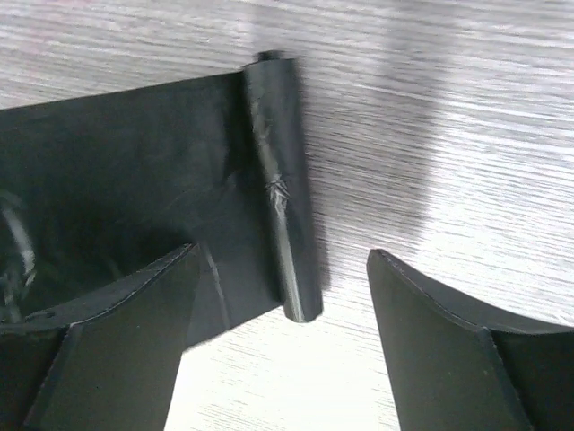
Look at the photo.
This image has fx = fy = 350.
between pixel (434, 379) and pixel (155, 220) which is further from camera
pixel (155, 220)
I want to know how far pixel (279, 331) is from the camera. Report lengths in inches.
8.1
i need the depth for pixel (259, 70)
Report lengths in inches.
5.6
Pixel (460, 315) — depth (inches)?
3.1
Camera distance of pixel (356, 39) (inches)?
5.6
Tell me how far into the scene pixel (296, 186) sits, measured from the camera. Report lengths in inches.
6.2
